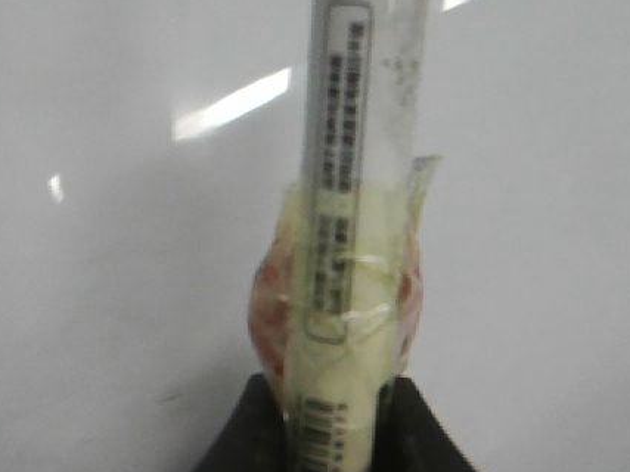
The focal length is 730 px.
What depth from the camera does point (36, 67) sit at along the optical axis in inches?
5.61

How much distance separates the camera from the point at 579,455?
8.97 inches

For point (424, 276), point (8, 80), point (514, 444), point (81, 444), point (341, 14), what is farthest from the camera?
point (514, 444)

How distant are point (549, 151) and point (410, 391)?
0.117 meters

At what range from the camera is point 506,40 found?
18.7 centimetres

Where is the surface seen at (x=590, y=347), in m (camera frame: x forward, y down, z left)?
(0.222, 0.034, -0.084)

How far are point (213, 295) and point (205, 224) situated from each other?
1.7cm

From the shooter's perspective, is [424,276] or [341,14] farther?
[424,276]

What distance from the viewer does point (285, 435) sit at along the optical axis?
95 millimetres

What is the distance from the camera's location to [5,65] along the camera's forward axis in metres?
0.140

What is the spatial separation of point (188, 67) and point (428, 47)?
61 millimetres

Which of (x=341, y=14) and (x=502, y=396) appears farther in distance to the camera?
(x=502, y=396)

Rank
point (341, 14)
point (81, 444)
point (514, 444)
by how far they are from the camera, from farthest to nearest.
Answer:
point (514, 444) → point (81, 444) → point (341, 14)

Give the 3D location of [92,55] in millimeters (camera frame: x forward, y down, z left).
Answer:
(146, -36, 44)

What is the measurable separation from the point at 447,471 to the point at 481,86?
125mm

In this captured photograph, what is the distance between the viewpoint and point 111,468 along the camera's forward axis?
0.546 ft

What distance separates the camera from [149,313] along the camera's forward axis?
16.2 centimetres

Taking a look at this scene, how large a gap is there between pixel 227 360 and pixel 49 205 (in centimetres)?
5.4

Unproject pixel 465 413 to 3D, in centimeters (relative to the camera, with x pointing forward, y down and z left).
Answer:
(20.6, 5.0, -4.3)

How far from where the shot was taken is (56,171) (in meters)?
0.148

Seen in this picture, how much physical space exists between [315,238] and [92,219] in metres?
0.075

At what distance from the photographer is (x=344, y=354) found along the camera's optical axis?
3.75 inches
